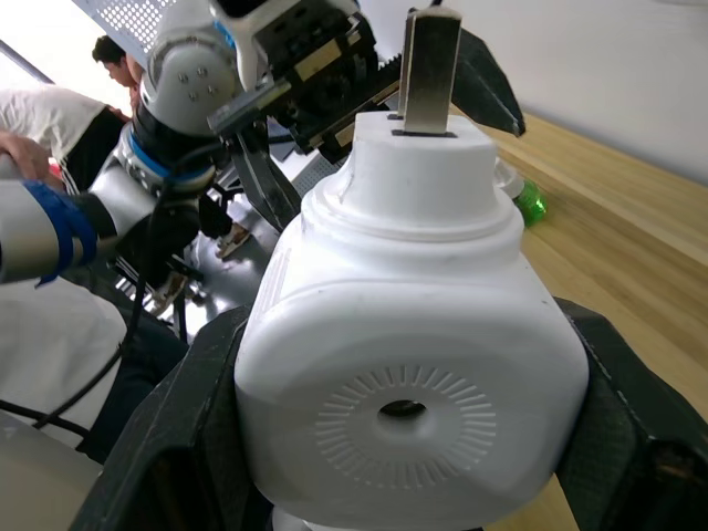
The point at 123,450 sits 0.06 m from the camera.
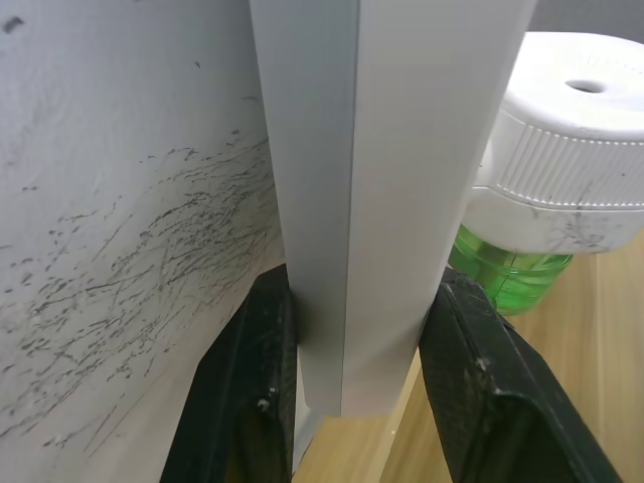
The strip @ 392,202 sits 0.06 m from the camera.
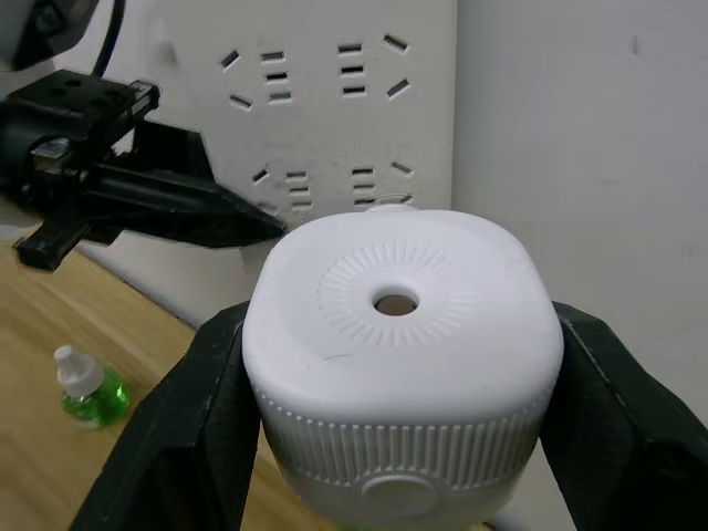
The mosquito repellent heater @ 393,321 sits 0.08 m from the camera.
